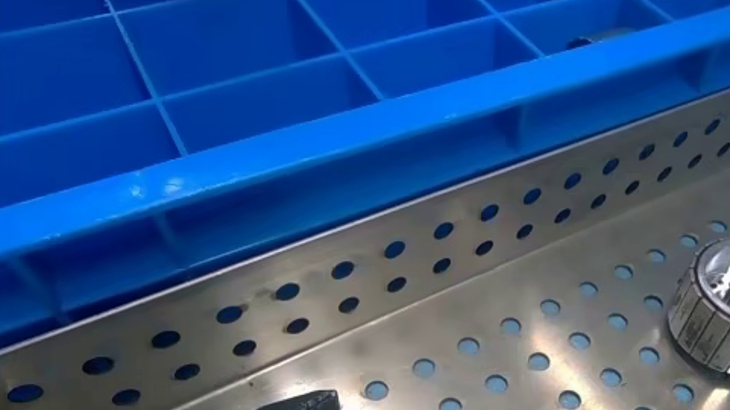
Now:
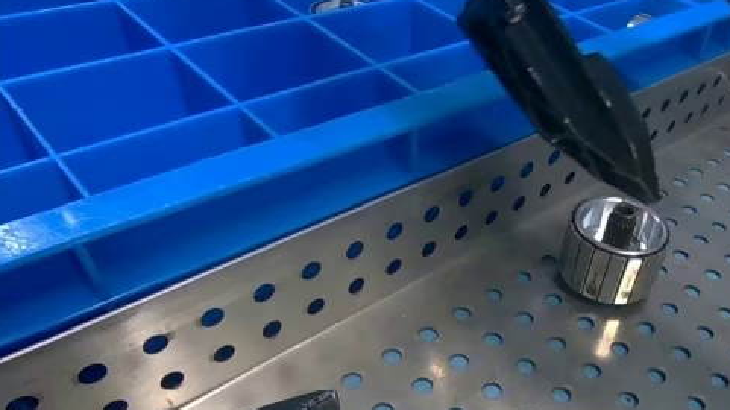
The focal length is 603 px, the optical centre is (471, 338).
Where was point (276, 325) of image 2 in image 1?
[354, 301]
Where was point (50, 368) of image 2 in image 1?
[125, 332]
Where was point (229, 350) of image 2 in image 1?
[303, 322]
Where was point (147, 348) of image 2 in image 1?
[221, 318]
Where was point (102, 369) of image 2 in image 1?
[175, 336]
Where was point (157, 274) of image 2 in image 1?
[236, 243]
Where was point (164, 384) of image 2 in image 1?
[236, 352]
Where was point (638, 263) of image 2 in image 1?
moved
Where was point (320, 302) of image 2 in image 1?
[402, 281]
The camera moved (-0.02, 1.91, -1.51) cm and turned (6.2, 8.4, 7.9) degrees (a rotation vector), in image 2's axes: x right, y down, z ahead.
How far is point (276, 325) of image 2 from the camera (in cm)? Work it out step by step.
In image 1: (354, 301)
Lens distortion: small
Corrected for the turn = (354, 301) rotated by (-6.2, -8.4, -7.9) degrees = (259, 389)
Parallax in y = 389 - 325 = 64 px
Pixels from centre = 389 - 338 = 51 px
Depth = (focal length × move down - pixels from centre × move ahead) / parallax = (603 × 1.91 - 51 × (-1.51)) / 64 = (1151.73 - (-77.01)) / 64 = 1228.74 / 64 = 19.2 cm
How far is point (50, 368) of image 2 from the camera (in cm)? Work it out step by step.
In image 1: (125, 332)
Lens distortion: small
Corrected for the turn = (125, 332) rotated by (-6.2, -8.4, -7.9) degrees = (-1, 460)
Parallax in y = 460 - 368 = 92 px
Pixels from centre = 460 - 338 = 122 px
Depth = (focal length × move down - pixels from centre × move ahead) / parallax = (603 × 1.91 - 122 × (-1.51)) / 92 = (1151.73 - (-184.22)) / 92 = 1335.95 / 92 = 14.5 cm
